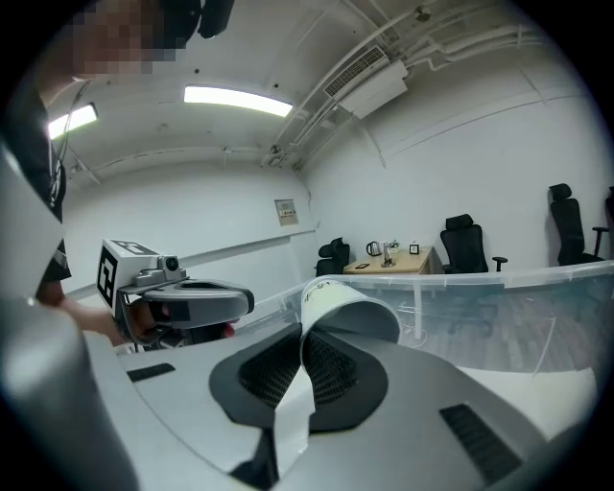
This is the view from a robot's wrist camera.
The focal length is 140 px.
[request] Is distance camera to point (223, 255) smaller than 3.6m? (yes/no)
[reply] yes
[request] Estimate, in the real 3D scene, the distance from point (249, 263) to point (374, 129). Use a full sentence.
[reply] The distance of point (249, 263) from point (374, 129) is about 2.95m.
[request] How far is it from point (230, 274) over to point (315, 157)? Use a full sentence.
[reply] The direct distance between point (230, 274) and point (315, 157) works out to 2.79m.
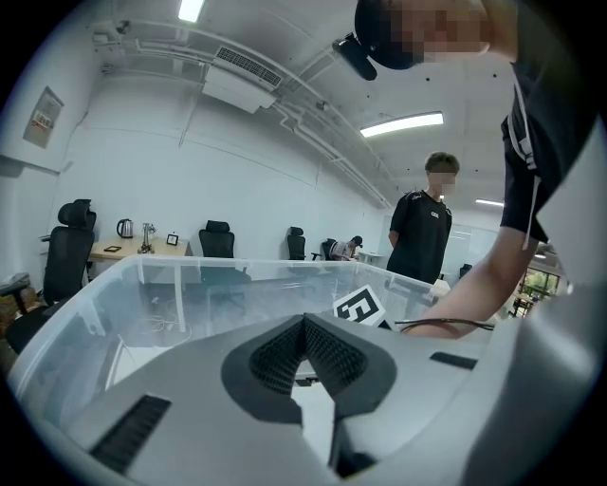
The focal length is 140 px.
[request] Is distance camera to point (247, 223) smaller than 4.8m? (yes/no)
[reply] yes
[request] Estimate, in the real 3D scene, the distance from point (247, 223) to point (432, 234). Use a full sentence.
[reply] The distance of point (247, 223) from point (432, 234) is about 2.29m.
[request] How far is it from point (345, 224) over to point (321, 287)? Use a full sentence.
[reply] The direct distance between point (345, 224) and point (321, 287) works out to 3.74m.
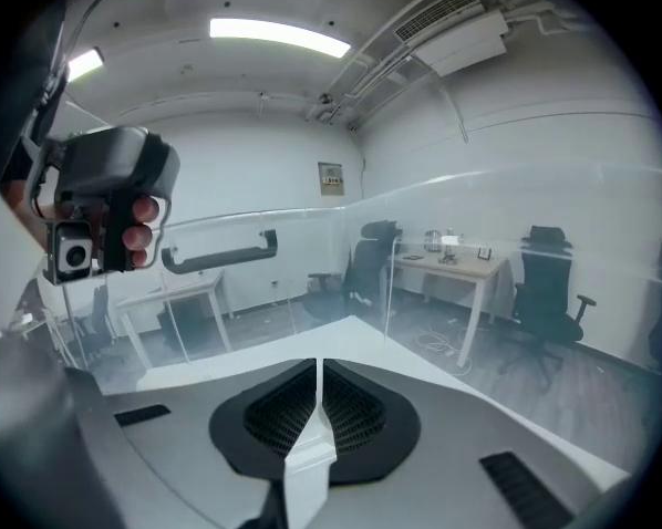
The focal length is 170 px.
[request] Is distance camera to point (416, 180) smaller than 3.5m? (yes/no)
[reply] yes
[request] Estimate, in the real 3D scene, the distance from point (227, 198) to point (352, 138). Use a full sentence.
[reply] The distance of point (227, 198) from point (352, 138) is about 2.30m.
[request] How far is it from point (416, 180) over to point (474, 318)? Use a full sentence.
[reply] The direct distance between point (416, 180) and point (474, 318) works out to 2.42m.
